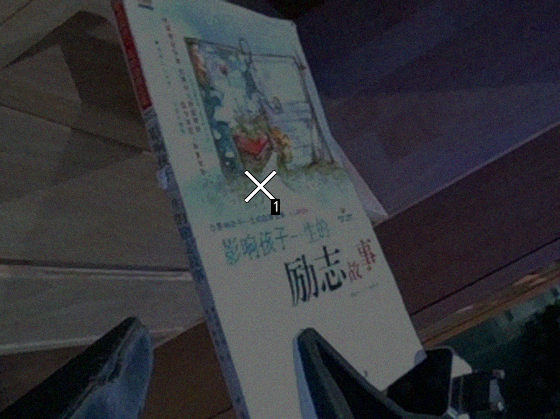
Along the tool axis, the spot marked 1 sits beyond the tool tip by 18 centimeters.
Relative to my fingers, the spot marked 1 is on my left.
